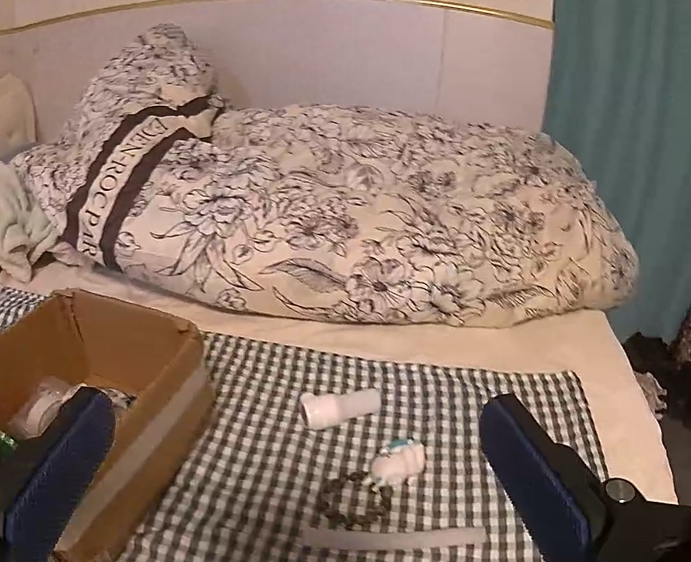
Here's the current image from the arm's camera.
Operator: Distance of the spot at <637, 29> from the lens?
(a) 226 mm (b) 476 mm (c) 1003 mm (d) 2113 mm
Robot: (c)
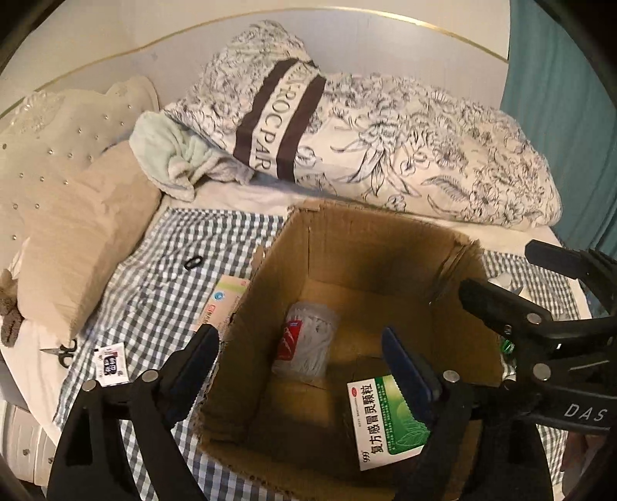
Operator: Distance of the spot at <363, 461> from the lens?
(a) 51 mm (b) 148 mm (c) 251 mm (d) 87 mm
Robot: (b)
